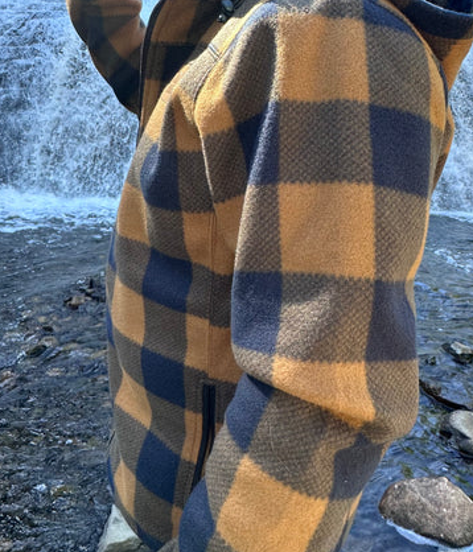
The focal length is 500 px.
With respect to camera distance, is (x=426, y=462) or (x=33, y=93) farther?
(x=33, y=93)

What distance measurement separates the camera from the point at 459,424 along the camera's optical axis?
2951 mm

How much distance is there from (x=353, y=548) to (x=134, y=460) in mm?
1421

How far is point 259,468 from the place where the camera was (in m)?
0.70

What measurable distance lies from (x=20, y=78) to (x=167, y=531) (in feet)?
32.5

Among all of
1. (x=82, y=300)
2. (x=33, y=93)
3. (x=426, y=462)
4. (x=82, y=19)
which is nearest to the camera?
(x=82, y=19)

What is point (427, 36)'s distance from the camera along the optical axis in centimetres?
78

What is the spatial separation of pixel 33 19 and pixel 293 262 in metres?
11.9

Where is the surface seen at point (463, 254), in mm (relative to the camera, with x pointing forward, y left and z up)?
(6178, -2806, 285)

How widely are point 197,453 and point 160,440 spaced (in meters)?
0.11

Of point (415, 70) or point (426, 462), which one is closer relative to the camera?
point (415, 70)

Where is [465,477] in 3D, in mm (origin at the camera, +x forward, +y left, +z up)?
(2661, -1151, -990)

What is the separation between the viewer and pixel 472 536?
2309 millimetres

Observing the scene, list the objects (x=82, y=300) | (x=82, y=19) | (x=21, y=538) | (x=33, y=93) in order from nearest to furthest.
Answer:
(x=82, y=19) → (x=21, y=538) → (x=82, y=300) → (x=33, y=93)

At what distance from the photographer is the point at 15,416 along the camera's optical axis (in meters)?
2.95

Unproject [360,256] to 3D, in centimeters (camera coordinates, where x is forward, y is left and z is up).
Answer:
(68, -17, 3)

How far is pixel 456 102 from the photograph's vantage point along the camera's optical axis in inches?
397

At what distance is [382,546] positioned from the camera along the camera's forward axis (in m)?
2.28

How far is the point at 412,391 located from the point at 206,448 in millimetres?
507

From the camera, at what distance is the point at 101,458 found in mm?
2630

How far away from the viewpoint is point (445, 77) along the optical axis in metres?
0.82

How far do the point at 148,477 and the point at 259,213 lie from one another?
0.77 meters

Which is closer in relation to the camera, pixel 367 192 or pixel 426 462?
pixel 367 192
